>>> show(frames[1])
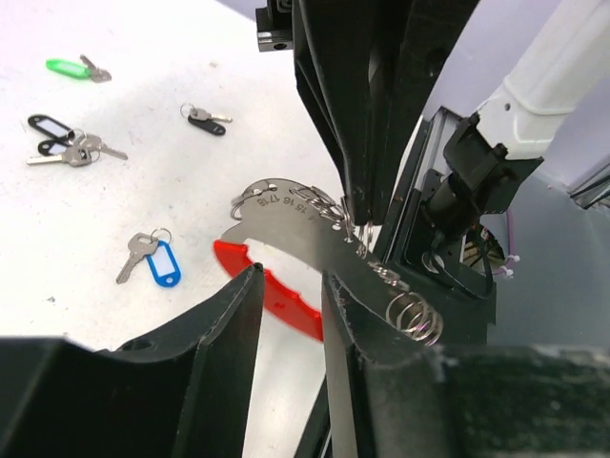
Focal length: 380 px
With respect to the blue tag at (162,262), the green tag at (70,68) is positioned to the left in the frame.
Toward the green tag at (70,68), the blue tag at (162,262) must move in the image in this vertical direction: up.
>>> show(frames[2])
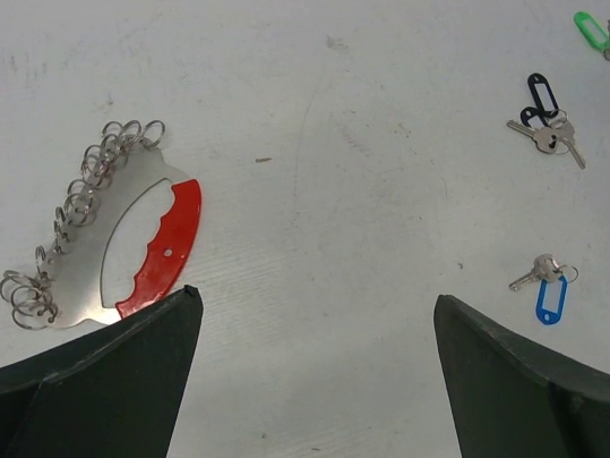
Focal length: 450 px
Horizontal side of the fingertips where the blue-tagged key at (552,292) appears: right
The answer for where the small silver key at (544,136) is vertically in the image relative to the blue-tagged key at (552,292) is up.
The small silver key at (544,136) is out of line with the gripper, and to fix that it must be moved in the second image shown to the left.
